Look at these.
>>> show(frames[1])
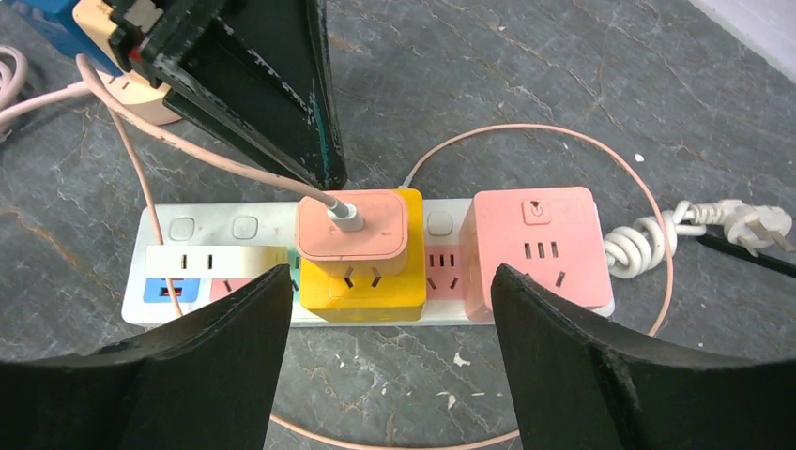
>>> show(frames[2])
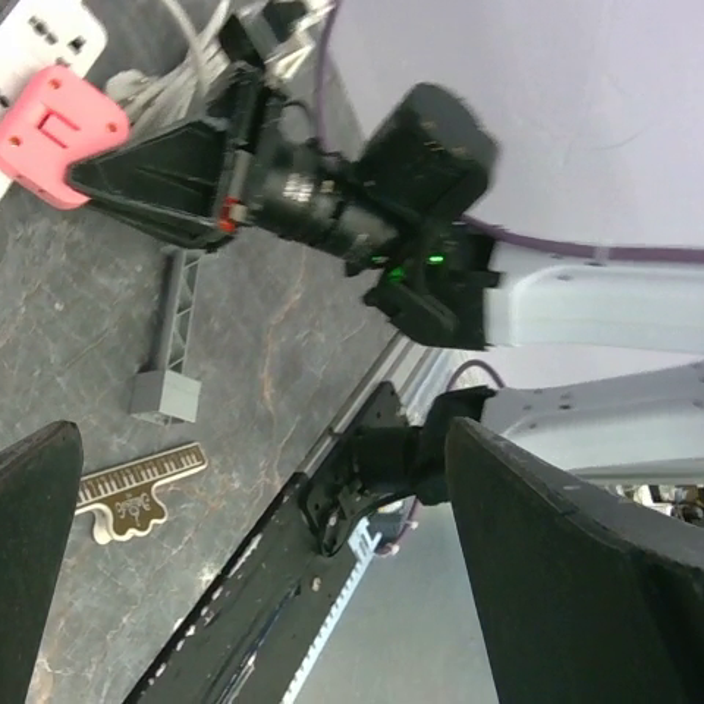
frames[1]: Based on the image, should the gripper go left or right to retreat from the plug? Left
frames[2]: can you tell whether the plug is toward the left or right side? Left
